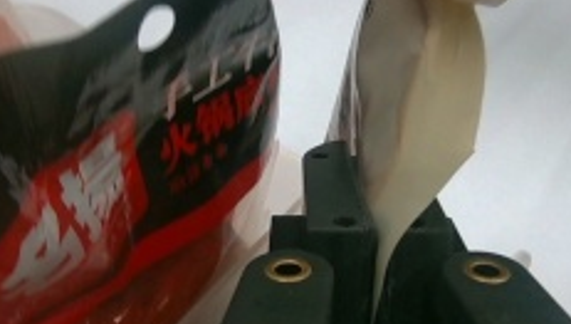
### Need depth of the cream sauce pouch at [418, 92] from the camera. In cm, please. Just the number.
8.3

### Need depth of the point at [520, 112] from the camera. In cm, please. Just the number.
31.7

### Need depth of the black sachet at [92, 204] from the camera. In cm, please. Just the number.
9.8

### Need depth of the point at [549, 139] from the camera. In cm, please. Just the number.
30.2

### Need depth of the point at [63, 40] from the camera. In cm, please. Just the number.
7.4

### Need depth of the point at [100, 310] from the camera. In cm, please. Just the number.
12.0

